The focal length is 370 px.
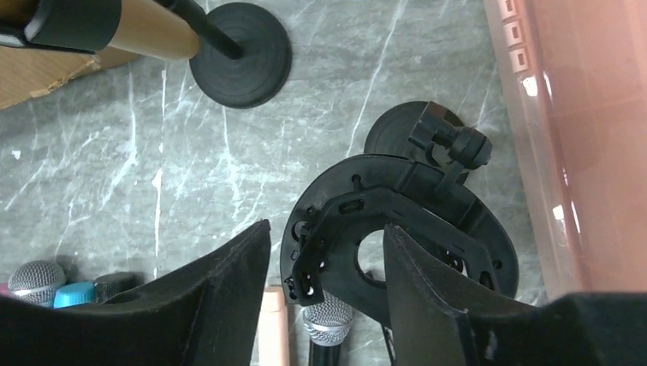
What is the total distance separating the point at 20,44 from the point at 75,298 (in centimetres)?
36.7

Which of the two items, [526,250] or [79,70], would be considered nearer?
[79,70]

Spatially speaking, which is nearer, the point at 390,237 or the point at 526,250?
the point at 390,237

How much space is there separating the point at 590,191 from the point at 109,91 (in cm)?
47.6

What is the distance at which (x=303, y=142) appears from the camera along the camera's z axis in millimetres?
403

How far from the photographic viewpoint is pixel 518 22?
25.8 cm

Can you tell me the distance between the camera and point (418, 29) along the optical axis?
0.378 meters

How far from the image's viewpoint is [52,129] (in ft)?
1.452

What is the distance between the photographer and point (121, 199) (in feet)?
1.433

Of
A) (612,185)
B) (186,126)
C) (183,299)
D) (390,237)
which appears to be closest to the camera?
(183,299)

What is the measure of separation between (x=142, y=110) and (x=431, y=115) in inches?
14.52

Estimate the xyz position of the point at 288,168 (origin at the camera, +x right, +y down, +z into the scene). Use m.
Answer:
(-0.037, -0.016, 0.407)

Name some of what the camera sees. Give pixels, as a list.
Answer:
- black ring-shaped shock mount (415, 192)

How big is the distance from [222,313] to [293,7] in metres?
0.376

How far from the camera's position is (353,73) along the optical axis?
0.390 m

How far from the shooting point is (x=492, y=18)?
0.343 meters

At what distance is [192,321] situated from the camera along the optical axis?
7.1cm

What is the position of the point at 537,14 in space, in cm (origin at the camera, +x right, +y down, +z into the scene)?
(15.0, -11.9, 25.2)
